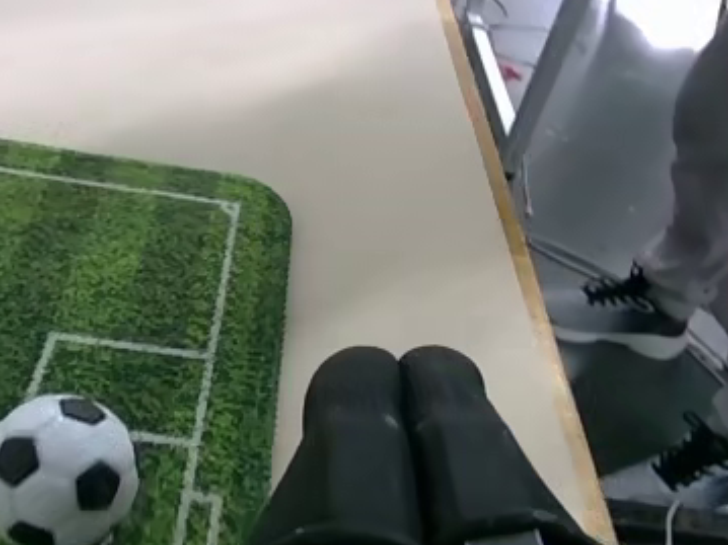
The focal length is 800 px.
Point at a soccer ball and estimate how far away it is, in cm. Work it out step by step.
Pixel: (55, 471)
Edge pixels: (23, 406), (91, 544)
Size in pixels = sqrt((91 - 23)**2 + (544 - 406)**2) = 154 px
Actual size ~ 2.5 cm
Distance = focal length * actual size / size in pixels = 800 * 2.5 / 154 = 13.0 cm
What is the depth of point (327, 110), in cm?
23.9
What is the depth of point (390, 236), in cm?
20.1
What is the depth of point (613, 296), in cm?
118.9
